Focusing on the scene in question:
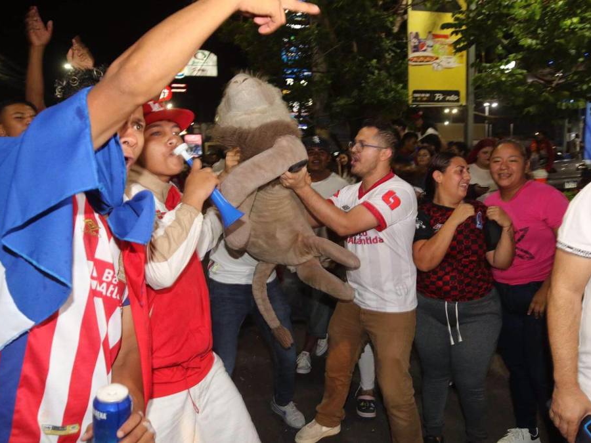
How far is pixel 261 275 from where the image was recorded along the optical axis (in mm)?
3611

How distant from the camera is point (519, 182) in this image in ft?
12.8

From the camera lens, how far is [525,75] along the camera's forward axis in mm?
7010

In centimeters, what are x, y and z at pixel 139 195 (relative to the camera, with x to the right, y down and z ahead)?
(-48, -8, 156)

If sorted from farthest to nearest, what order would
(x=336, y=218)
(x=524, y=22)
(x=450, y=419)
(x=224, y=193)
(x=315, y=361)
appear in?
(x=524, y=22) > (x=315, y=361) > (x=450, y=419) > (x=336, y=218) > (x=224, y=193)

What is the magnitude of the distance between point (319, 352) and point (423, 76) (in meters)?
5.81

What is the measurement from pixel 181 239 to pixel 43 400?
921 millimetres

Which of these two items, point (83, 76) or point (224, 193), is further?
point (224, 193)

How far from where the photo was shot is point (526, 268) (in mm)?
3761

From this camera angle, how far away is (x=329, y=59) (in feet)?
31.6

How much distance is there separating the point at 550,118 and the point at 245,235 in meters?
5.63

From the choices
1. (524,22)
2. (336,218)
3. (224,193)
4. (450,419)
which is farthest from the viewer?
(524,22)

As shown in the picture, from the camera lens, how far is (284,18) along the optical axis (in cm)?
135

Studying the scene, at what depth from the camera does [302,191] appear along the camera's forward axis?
3301mm

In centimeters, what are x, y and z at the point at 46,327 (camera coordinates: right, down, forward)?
(-64, 27, 129)

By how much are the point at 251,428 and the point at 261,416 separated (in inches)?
77.5

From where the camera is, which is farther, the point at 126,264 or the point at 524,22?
the point at 524,22

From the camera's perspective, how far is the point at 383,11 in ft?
33.2

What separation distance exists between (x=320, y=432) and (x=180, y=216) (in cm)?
247

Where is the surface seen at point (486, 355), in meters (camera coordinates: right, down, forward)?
(1.31, 0.92, 3.47)

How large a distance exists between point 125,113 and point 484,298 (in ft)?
10.0

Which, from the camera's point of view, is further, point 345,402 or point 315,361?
point 315,361

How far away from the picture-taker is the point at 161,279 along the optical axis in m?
2.09
